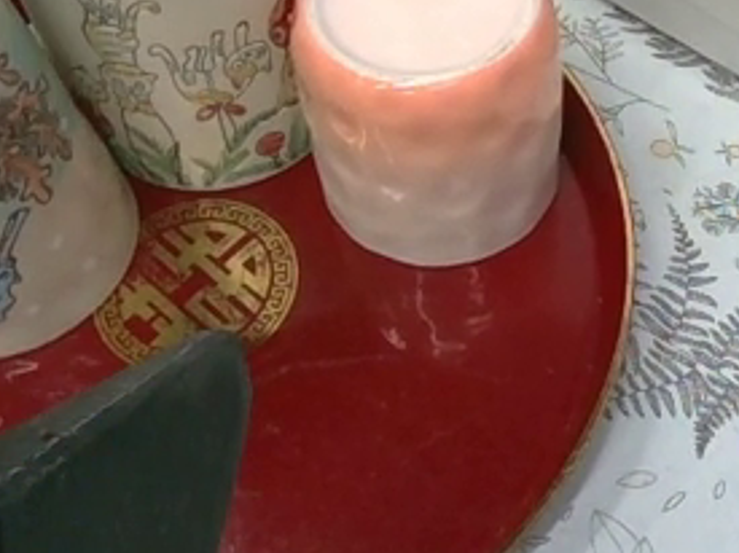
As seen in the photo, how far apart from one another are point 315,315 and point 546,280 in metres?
0.08

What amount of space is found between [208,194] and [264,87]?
0.172 ft

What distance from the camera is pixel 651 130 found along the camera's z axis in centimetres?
43.2

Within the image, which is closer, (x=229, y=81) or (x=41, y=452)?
(x=41, y=452)

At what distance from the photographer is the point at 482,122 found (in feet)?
1.14

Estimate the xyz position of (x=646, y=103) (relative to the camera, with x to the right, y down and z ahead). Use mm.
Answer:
(108, -67, 439)

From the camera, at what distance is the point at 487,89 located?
34.1cm

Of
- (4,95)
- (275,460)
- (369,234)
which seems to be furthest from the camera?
(369,234)

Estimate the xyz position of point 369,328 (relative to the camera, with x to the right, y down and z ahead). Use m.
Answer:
(0.002, 0.017, 0.400)

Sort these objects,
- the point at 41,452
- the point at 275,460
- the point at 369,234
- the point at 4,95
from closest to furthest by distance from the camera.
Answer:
the point at 41,452
the point at 4,95
the point at 275,460
the point at 369,234

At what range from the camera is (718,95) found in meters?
0.44

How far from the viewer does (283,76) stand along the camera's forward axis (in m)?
0.41

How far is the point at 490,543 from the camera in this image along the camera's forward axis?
35.6 centimetres

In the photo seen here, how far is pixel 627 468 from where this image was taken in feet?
1.20

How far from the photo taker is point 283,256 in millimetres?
420

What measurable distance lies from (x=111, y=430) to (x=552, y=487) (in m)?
0.24

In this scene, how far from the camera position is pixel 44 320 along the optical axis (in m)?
0.40

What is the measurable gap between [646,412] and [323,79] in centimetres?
14.8

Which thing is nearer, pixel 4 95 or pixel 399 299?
pixel 4 95

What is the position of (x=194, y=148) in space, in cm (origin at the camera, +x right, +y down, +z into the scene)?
(-5.8, -4.4, 41.4)

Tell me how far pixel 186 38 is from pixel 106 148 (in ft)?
0.21

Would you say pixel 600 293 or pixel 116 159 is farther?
pixel 116 159

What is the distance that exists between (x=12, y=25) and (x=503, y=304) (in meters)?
0.18
